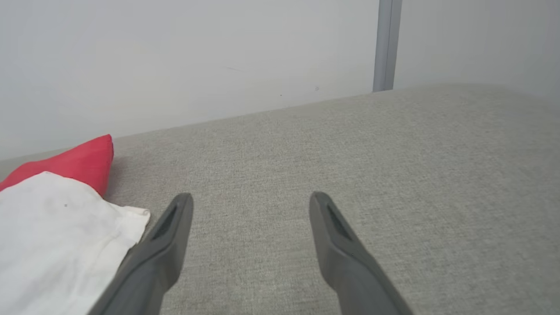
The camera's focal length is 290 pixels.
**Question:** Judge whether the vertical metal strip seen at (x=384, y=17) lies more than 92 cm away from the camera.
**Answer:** No

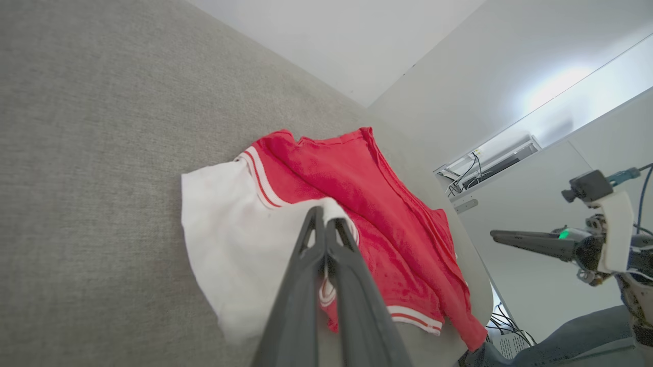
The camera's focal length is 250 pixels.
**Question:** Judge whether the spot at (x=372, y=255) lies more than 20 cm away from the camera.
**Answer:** Yes

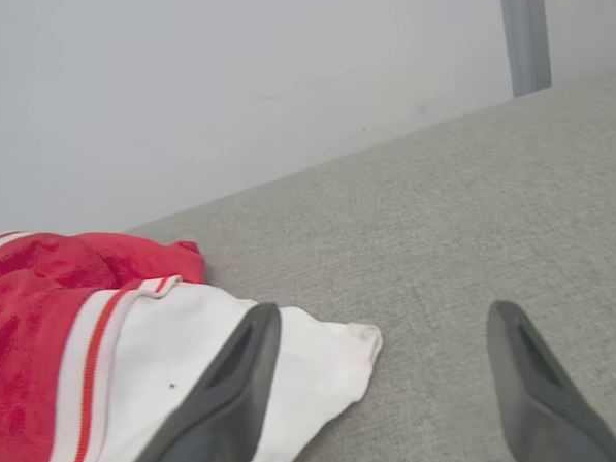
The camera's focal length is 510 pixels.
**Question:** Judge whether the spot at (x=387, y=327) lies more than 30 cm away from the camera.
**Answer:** No

